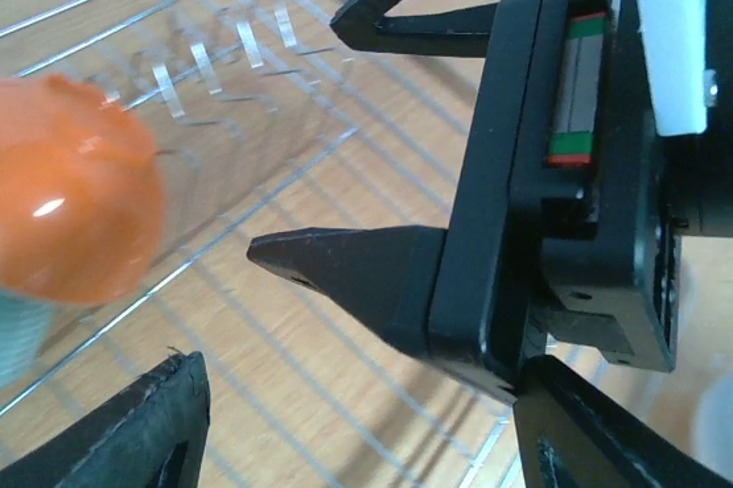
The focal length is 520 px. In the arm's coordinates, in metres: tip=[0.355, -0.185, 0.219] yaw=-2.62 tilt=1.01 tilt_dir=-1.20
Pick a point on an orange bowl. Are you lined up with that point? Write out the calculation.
Orange bowl: pixel (52, 199)
Where the gripper would land, going straight down: (358, 384)
Offset right in the image ≈ -0.100 m
Offset up in the image ≈ 0.079 m
Image right, in the arm's axes = (cos(yaw), sin(yaw)) = (cos(-2.62), sin(-2.62)) = (-0.867, -0.498)
Image up, in the arm's axes = (-sin(yaw), cos(yaw)) = (0.498, -0.867)
Move = offset right * image right + offset up * image up = -0.100 * (-0.867, -0.498) + 0.079 * (0.498, -0.867) = (0.126, -0.019) m
Goal = tip + move = (0.355, -0.185) + (0.126, -0.019) = (0.481, -0.204) m
Distance to move = sqrt(0.126^2 + (-0.019)^2) = 0.127 m
Lined up (within 0.02 m)? 0.127 >= 0.02, so no
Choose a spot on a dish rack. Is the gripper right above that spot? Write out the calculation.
Dish rack: pixel (284, 129)
Where the gripper would land, going straight down: (358, 384)
Offset right in the image ≈ -0.010 m
Offset up in the image ≈ 0.223 m
Image right, in the arm's axes = (cos(yaw), sin(yaw)) = (cos(-2.62), sin(-2.62)) = (-0.867, -0.498)
Image up, in the arm's axes = (-sin(yaw), cos(yaw)) = (0.498, -0.867)
Move = offset right * image right + offset up * image up = -0.010 * (-0.867, -0.498) + 0.223 * (0.498, -0.867) = (0.120, -0.188) m
Goal = tip + move = (0.355, -0.185) + (0.120, -0.188) = (0.475, -0.373) m
Distance to move = sqrt(0.120^2 + (-0.188)^2) = 0.223 m
Lined up (within 0.02 m)? 0.223 >= 0.02, so no
